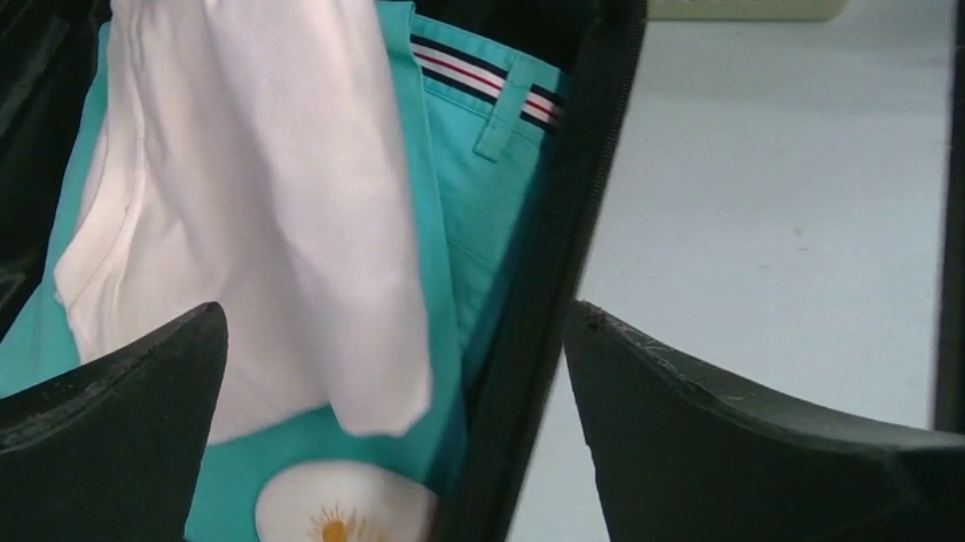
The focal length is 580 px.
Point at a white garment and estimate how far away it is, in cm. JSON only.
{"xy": [341, 514], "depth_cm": 25.2}
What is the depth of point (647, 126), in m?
0.32
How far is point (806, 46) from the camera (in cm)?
31.2
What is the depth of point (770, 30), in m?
0.32
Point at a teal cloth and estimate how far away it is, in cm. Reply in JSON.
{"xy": [467, 184], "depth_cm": 28.7}
